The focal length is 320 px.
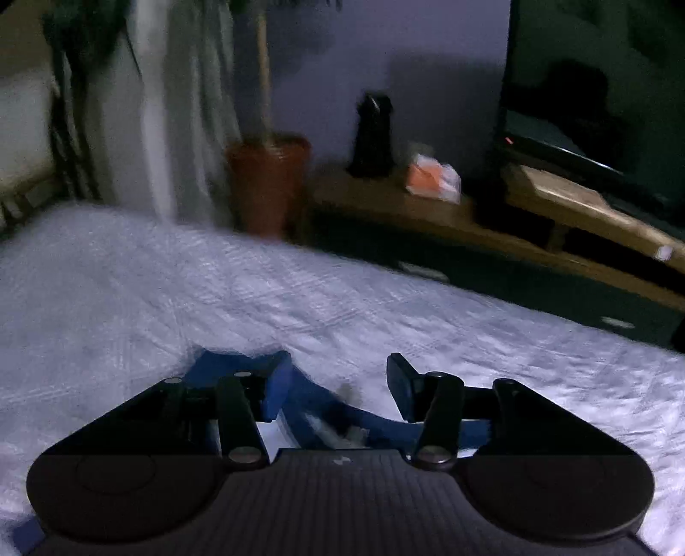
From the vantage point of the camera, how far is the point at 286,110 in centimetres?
89.3

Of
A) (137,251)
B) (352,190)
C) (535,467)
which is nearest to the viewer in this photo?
(535,467)

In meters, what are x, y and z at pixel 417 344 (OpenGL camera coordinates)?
(0.045, -0.033, -0.186)

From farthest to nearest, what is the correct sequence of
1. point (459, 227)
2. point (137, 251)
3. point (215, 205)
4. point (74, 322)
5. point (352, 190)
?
point (215, 205) → point (352, 190) → point (459, 227) → point (137, 251) → point (74, 322)

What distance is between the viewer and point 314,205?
2.111 ft

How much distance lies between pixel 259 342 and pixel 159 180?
0.788m

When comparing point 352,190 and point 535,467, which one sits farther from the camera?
point 352,190

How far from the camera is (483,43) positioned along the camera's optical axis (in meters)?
0.614

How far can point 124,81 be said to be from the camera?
20.77 inches

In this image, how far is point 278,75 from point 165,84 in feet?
1.280

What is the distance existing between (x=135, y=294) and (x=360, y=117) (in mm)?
670

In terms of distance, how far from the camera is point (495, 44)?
603 mm

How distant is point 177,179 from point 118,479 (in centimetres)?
83.4

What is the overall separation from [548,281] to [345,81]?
77.5 centimetres

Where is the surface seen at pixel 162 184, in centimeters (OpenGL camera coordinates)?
(-50.0, 28.8, -74.1)

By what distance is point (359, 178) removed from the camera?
75.3 cm

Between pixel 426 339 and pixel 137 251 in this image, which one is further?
pixel 137 251

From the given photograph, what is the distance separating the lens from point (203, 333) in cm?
17.9

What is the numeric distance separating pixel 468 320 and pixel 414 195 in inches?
21.12

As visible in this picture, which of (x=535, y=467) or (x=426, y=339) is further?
(x=426, y=339)

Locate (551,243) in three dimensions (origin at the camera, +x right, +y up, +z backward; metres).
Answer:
(0.404, 0.087, -0.515)

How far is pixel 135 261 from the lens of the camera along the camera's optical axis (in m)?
0.235

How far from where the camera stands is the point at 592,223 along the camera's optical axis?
0.451 metres
